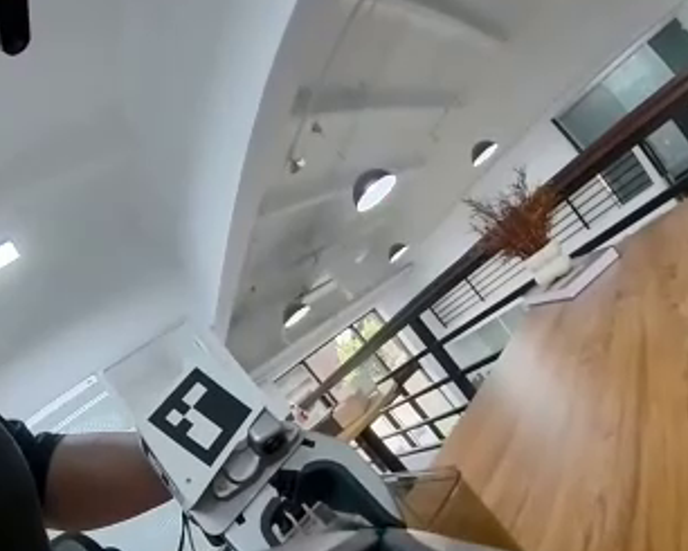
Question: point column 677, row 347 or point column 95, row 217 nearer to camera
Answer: point column 677, row 347

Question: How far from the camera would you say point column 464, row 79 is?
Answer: approximately 5.1 metres

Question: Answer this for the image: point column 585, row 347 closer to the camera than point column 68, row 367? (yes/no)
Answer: yes

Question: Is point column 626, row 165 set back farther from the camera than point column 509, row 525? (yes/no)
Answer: yes

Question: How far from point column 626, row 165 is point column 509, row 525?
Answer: approximately 7.8 metres

